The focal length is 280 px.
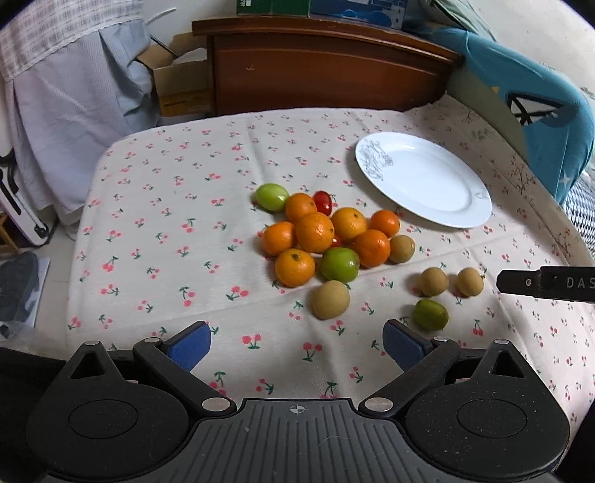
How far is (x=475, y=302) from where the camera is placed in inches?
9.08

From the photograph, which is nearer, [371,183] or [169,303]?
[169,303]

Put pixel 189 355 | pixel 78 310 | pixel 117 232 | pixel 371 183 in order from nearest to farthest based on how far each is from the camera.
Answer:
pixel 189 355
pixel 78 310
pixel 117 232
pixel 371 183

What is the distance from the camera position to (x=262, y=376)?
18.2 cm

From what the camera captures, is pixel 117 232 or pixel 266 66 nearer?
pixel 117 232

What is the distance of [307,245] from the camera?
0.22 m

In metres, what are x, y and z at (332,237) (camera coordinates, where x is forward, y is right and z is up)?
(0.227, 0.028, 0.015)

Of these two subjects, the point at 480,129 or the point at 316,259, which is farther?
the point at 480,129

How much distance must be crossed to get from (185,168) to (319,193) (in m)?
0.17

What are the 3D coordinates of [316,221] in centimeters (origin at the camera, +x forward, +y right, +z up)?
(22.0, 1.4, 2.8)

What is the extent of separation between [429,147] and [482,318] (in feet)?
0.95

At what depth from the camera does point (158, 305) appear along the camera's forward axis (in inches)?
8.04

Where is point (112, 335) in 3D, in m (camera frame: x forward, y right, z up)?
(0.182, -0.150, -0.064)

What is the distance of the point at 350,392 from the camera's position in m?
0.18

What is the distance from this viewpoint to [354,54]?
38.2cm

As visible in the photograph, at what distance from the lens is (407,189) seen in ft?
1.05

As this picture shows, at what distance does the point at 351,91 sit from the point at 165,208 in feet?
1.29

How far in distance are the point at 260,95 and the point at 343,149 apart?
204 millimetres

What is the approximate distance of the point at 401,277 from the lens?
0.24 metres

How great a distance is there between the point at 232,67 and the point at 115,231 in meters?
0.34

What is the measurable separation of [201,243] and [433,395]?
0.23 m

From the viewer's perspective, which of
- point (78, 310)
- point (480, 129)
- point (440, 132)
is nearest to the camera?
point (78, 310)

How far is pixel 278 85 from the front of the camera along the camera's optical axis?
424 mm
